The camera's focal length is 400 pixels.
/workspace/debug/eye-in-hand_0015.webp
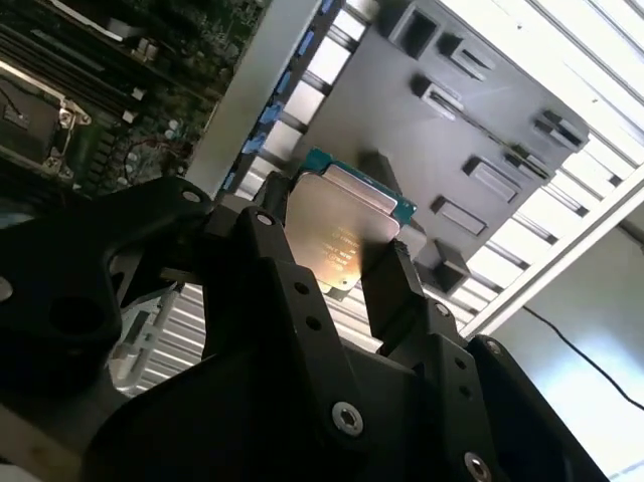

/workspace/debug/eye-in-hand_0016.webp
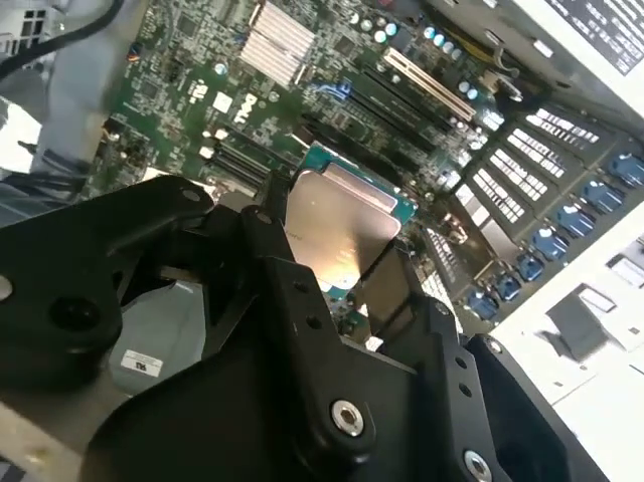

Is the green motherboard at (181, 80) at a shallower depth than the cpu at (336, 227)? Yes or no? No
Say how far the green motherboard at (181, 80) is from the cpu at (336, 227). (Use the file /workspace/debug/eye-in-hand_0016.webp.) I'd say 238 millimetres.
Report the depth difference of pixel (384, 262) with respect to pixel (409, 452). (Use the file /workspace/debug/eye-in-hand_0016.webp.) Pixel (384, 262) is 80 millimetres farther back.
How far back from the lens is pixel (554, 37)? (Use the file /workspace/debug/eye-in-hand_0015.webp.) Somewhere near 321 millimetres.
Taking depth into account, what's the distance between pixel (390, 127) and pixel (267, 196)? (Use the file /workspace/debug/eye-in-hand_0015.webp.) roughly 249 millimetres
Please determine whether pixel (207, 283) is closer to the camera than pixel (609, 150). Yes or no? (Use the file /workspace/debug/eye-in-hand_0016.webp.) Yes
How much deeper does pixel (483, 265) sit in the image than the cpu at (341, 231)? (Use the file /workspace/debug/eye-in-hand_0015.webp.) Just about 297 millimetres.
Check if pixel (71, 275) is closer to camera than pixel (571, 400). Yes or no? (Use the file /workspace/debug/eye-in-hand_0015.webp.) Yes
